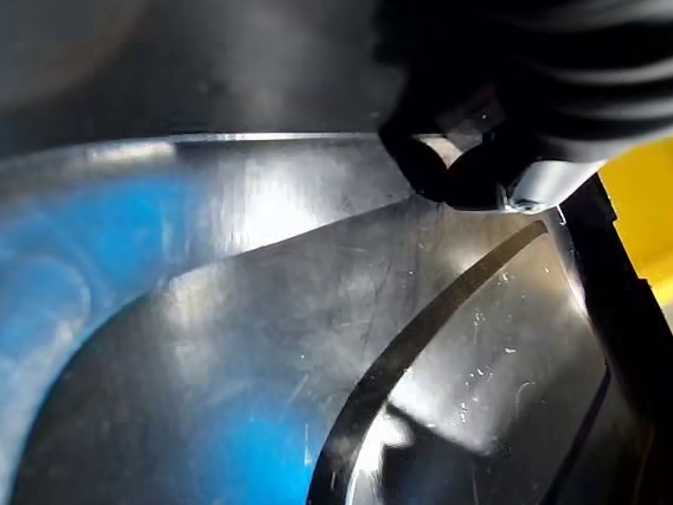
> In three-dimensional space, how far apart are the housing at [251, 358] and point [493, 243] (cm)?
10.7
> In three-dimensional space, how far apart are point [115, 103] and point [184, 125] (cm)?
1.4
> In three-dimensional space, how far apart are point [579, 112] and point [197, 492] (cm)?
10.8
> In three-dimensional space, how far apart are point [543, 330] and point [569, 351] (cm)?
2.5
> Please report the distance between the lens and the housing at [251, 358]. (in cm)
7.9
